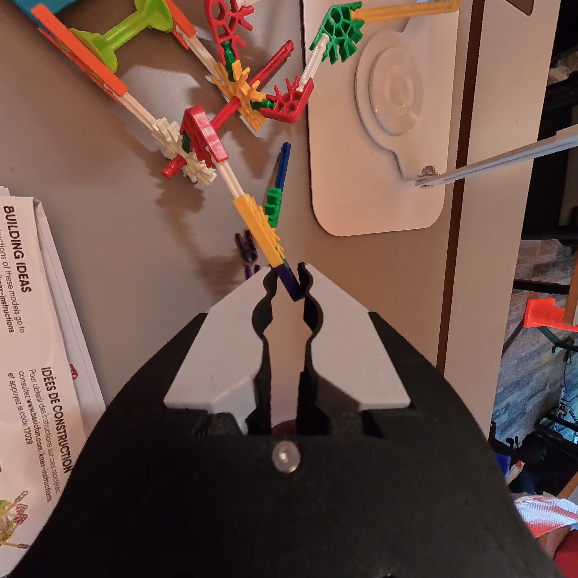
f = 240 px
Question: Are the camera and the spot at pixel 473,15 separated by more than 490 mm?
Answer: No.

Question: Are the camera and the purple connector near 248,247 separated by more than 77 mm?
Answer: Yes.

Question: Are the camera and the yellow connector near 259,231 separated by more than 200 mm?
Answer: No.

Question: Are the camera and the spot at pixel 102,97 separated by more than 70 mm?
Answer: Yes.

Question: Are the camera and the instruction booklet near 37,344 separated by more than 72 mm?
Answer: Yes.

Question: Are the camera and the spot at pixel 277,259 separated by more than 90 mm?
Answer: Yes.

